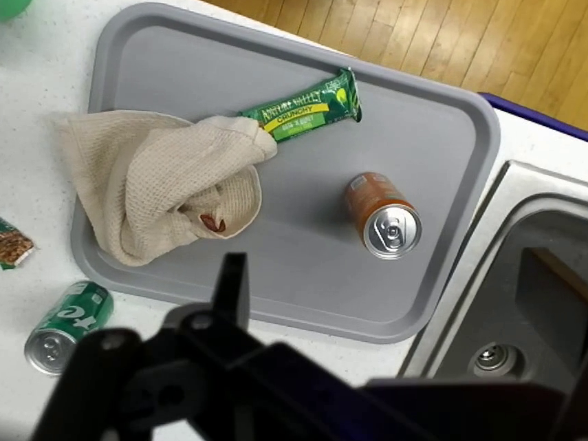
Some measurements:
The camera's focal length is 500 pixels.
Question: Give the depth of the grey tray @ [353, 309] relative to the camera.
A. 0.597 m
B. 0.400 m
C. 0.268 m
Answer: A

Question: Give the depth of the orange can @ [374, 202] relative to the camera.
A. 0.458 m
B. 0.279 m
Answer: A

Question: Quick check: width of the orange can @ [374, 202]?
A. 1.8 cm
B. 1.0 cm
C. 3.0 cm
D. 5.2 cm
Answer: D

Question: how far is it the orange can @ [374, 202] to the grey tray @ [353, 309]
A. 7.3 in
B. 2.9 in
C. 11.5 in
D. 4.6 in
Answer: A

